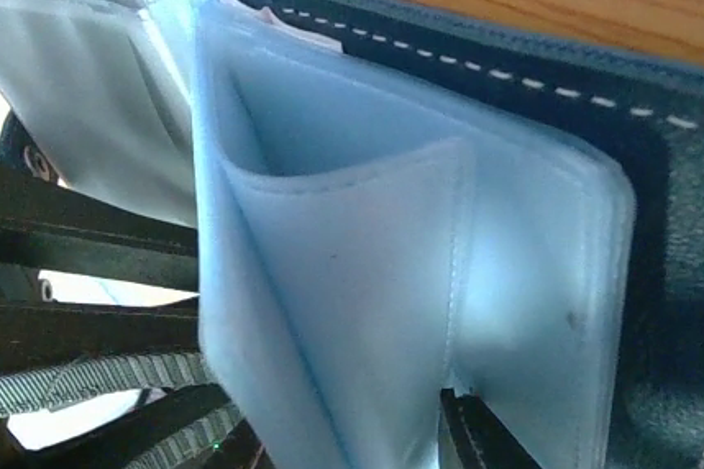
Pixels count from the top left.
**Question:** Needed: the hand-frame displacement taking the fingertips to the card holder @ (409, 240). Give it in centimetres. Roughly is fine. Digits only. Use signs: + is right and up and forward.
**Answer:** (+0, +4, -1)

